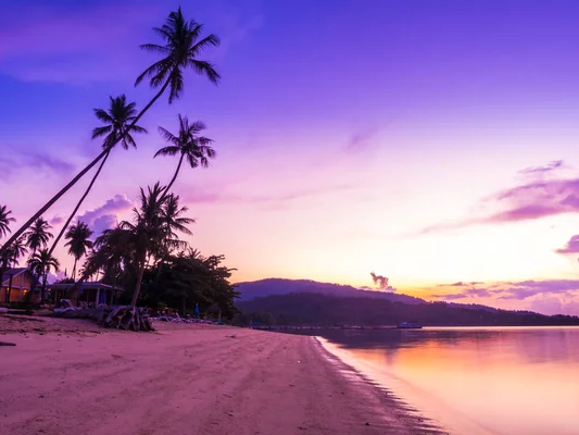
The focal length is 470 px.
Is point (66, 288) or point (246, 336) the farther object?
point (66, 288)

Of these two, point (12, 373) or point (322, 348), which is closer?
point (12, 373)

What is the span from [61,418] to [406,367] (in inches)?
656

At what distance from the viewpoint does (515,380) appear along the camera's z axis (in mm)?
15424

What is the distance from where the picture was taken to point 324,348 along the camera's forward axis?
29647 millimetres

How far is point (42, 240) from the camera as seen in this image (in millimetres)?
64503

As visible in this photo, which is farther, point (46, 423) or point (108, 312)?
point (108, 312)

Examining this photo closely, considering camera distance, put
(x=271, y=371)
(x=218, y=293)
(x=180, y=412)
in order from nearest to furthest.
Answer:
(x=180, y=412) < (x=271, y=371) < (x=218, y=293)

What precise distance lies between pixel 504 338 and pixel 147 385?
50.6 meters

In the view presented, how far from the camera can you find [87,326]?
18.4m

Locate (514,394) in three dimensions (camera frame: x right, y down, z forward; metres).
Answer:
(6.04, 4.75, 12.53)

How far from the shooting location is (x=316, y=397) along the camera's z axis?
846 cm

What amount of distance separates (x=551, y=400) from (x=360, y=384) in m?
4.80

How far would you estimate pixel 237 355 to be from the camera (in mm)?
14603

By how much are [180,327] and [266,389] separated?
21182 mm

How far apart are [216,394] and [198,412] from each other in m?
1.41

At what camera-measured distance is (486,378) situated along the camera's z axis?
15624mm

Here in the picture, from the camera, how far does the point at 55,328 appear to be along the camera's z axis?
15.2 m

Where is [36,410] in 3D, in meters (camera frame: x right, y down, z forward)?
(-2.80, 2.13, 5.13)

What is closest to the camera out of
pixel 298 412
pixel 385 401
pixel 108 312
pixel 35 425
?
pixel 35 425

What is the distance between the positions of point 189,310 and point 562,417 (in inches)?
1723

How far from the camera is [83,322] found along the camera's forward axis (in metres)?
19.3

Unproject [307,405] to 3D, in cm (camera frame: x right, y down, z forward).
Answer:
(30, 306, 761)
